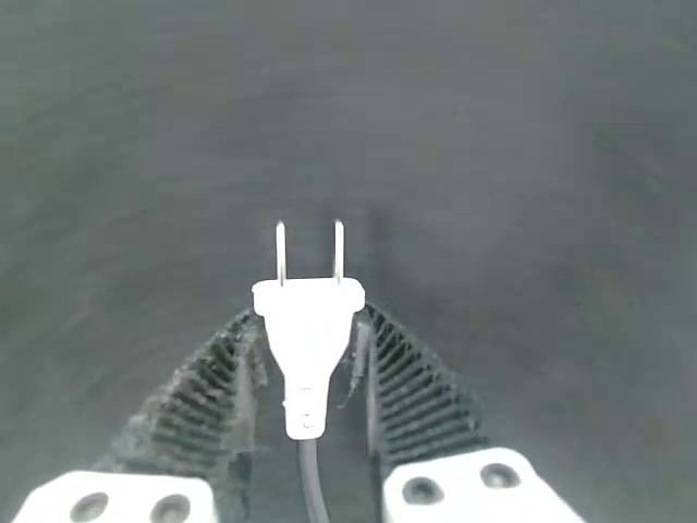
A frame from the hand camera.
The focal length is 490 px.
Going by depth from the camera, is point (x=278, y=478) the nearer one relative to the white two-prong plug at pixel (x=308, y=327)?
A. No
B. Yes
A. No

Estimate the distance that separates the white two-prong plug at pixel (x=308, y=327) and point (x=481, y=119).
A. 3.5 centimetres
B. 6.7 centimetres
B. 6.7 centimetres

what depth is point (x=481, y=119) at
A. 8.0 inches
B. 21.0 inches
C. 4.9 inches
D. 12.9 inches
C. 4.9 inches

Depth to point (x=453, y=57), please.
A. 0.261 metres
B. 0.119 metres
B. 0.119 metres

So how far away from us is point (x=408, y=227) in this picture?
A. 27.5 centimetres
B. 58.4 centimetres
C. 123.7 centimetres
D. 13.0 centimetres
D. 13.0 centimetres

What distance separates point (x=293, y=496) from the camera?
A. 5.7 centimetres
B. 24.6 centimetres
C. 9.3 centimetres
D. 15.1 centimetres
D. 15.1 centimetres

